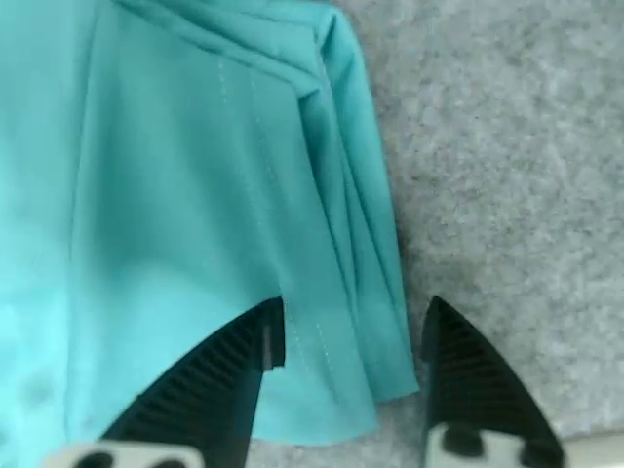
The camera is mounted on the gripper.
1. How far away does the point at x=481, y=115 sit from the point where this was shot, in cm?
11.4
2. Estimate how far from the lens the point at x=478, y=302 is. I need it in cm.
13.4
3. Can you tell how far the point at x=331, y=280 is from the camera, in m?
0.123
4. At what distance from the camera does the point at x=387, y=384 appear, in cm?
13.7
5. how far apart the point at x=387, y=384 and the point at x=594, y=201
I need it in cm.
7.9
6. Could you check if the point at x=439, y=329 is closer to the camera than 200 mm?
Yep
